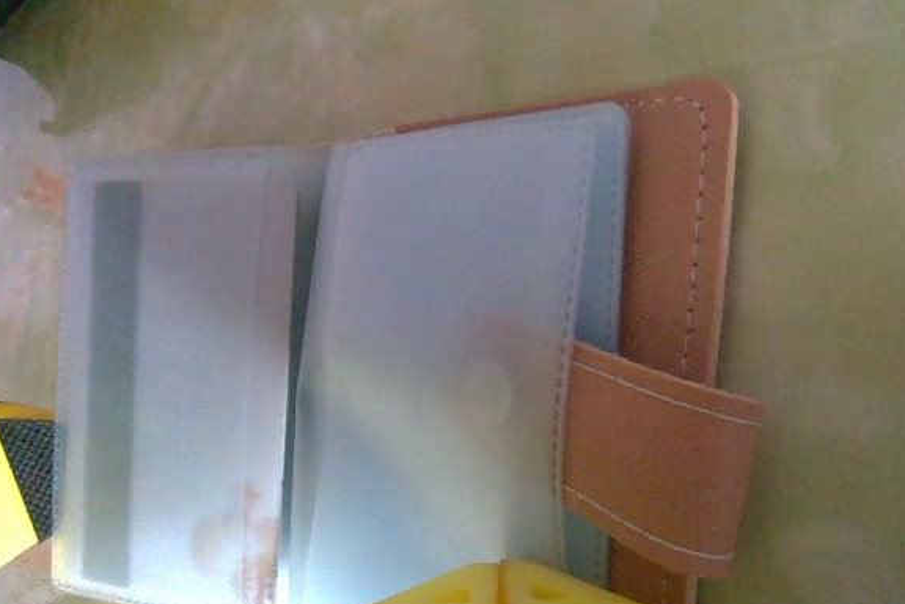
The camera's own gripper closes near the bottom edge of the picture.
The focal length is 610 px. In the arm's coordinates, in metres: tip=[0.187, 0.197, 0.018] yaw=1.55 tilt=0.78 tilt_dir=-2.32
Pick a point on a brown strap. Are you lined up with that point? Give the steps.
Brown strap: pixel (659, 461)
Where the gripper would land if lowered straight down: (527, 579)
Gap right in the picture ~ 0.028 m
Gap up in the picture ~ 0.023 m
Picture right, in the arm's axes = (cos(yaw), sin(yaw)) = (cos(1.55), sin(1.55)) = (0.021, 1.000)
Picture up, in the arm's axes = (-sin(yaw), cos(yaw)) = (-1.000, 0.021)
Move = gap right * picture right + gap up * picture up = 0.028 * (0.021, 1.000) + 0.023 * (-1.000, 0.021) = (-0.022, 0.028) m
New position = tip + move = (0.187, 0.197) + (-0.022, 0.028) = (0.165, 0.225) m
Length of the move = sqrt((-0.022)**2 + 0.028**2) = 0.036 m
Lined up (within 0.02 m)? 0.036 >= 0.02, so no
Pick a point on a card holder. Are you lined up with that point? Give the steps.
Card holder: pixel (662, 209)
Where the gripper would land if lowered straight down: (527, 579)
Gap right in the picture ~ 0.027 m
Gap up in the picture ~ 0.054 m
Picture right, in the arm's axes = (cos(yaw), sin(yaw)) = (cos(1.55), sin(1.55)) = (0.021, 1.000)
Picture up, in the arm's axes = (-sin(yaw), cos(yaw)) = (-1.000, 0.021)
Move = gap right * picture right + gap up * picture up = 0.027 * (0.021, 1.000) + 0.054 * (-1.000, 0.021) = (-0.053, 0.028) m
New position = tip + move = (0.187, 0.197) + (-0.053, 0.028) = (0.134, 0.225) m
Length of the move = sqrt((-0.053)**2 + 0.028**2) = 0.060 m
Lined up (within 0.02 m)? 0.060 >= 0.02, so no
